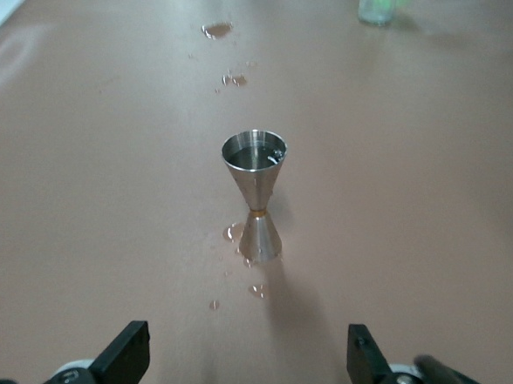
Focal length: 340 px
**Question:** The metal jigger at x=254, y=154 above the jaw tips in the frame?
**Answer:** yes

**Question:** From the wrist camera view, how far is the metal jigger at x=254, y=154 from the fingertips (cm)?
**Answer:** approx. 13.6 centimeters

